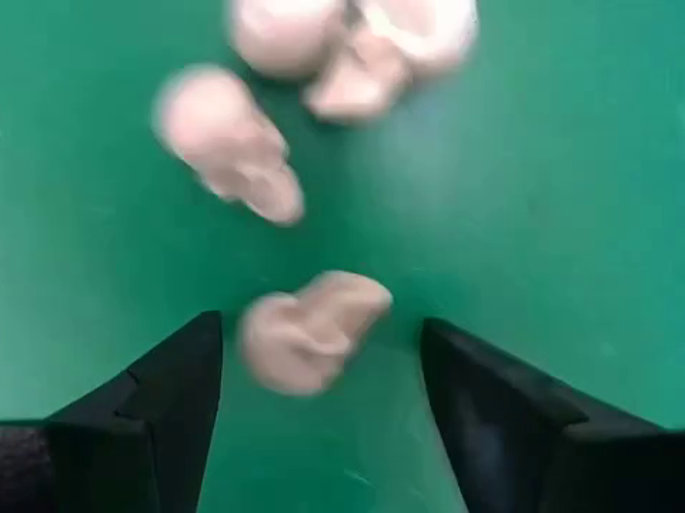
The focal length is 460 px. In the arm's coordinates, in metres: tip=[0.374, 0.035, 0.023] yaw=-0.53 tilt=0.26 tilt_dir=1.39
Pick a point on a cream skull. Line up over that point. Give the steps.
Cream skull: at (216, 130)
Where the gripper would land: (324, 336)
Error right in the image: about -0.020 m
Error up in the image: about 0.045 m
Image right, in the arm's axes = (cos(yaw), sin(yaw)) = (cos(-0.53), sin(-0.53)) = (0.863, -0.506)
Image up, in the arm's axes = (-sin(yaw), cos(yaw)) = (0.506, 0.863)
Move = error right * image right + error up * image up = -0.020 * (0.863, -0.506) + 0.045 * (0.506, 0.863) = (0.006, 0.049) m
New position = tip + move = (0.374, 0.035) + (0.006, 0.049) = (0.380, 0.084) m
Distance to move = sqrt(0.006^2 + 0.049^2) = 0.049 m
Lined up to begin with (within 0.02 m)? 0.049 >= 0.02, so no
